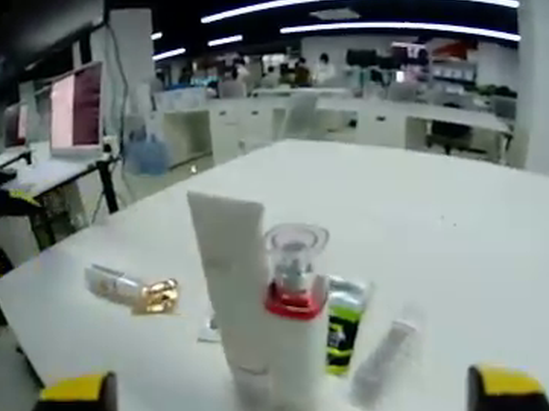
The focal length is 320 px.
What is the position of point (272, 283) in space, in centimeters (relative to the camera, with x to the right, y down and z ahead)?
(-0.1, 5.2, 20.8)

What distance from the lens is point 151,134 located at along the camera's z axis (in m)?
3.691

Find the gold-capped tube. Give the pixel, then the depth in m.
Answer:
(131,288), 0.393 m

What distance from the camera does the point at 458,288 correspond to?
363 millimetres

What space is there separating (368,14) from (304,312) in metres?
5.586

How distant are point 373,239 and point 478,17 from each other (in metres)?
5.334

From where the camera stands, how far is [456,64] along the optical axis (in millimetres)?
4141

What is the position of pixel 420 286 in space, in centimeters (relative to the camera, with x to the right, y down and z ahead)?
(19.1, 10.5, 37.7)

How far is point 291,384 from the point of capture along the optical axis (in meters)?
0.219

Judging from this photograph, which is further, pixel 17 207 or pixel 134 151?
pixel 134 151

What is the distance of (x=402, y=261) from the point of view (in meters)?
0.437

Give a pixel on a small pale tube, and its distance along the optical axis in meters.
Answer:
[383, 358], 0.248 meters

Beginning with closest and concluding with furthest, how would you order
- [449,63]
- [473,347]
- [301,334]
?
[301,334] → [473,347] → [449,63]

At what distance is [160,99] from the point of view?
3.640 metres

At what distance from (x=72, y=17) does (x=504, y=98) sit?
4.107m

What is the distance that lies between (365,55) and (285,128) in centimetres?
343.2

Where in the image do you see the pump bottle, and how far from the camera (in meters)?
(292, 320), 0.192 meters

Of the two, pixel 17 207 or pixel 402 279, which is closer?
pixel 17 207

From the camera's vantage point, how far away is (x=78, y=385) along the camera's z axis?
7.8 cm

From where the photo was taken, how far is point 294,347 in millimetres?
200
